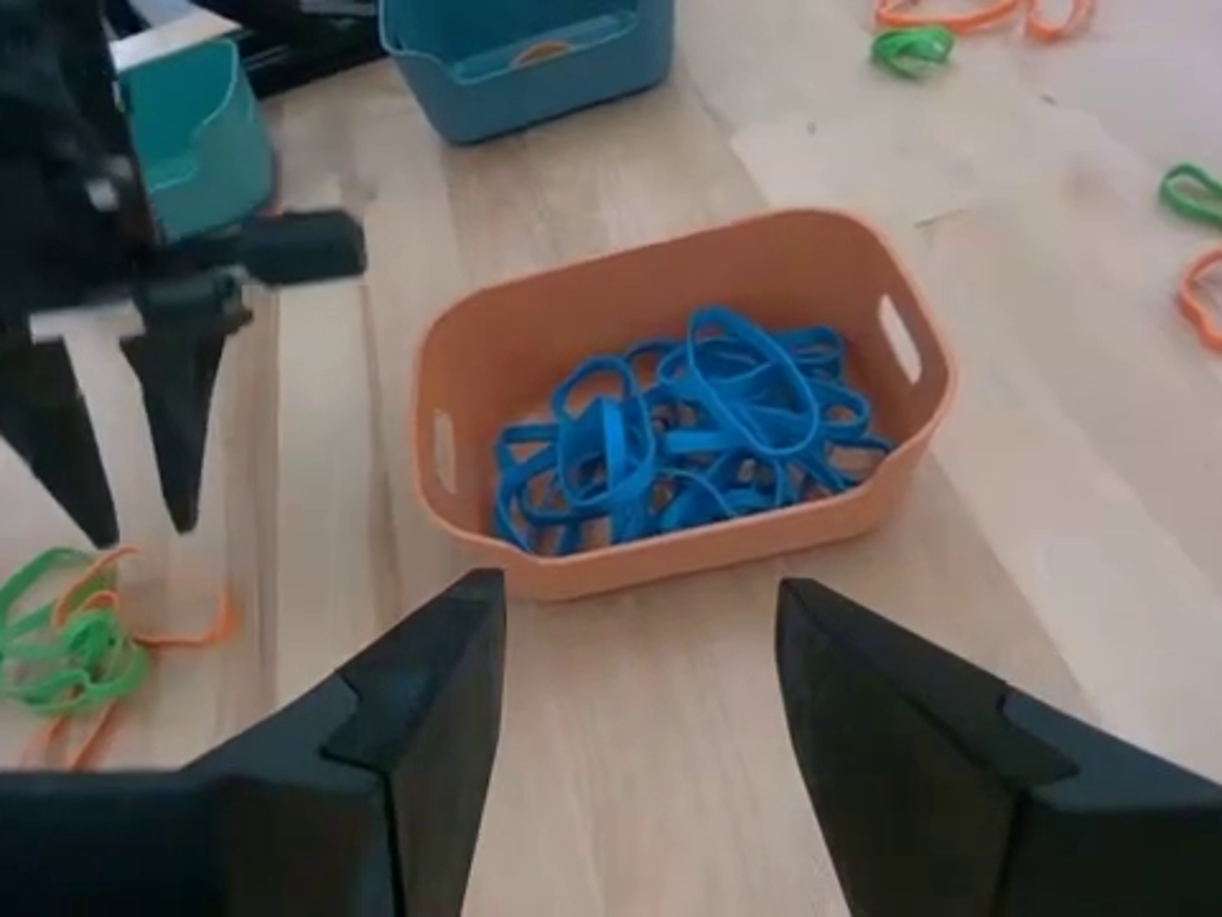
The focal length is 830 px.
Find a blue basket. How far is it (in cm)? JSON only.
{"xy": [479, 42], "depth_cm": 49.2}
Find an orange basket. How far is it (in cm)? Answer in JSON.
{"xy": [798, 266], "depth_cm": 28.2}
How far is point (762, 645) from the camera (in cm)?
24.9
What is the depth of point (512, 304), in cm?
28.5
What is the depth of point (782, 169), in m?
0.378
